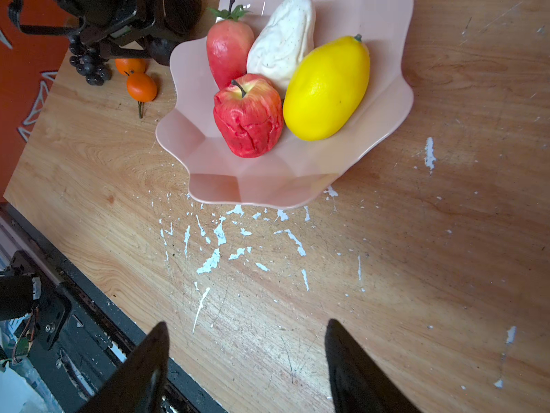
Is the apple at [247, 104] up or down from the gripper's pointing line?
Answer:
up
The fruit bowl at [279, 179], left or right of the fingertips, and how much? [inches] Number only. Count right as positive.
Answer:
1.4
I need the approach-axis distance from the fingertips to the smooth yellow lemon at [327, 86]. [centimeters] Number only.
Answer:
13.6
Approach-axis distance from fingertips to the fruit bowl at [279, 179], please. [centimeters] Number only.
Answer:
15.4
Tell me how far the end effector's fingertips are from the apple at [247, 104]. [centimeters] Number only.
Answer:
17.9
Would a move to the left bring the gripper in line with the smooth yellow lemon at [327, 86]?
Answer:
No
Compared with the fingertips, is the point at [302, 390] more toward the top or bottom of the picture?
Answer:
Bottom
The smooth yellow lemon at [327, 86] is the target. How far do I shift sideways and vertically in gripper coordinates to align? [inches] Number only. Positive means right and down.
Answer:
2.6, -3.1
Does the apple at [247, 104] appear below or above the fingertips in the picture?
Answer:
Above
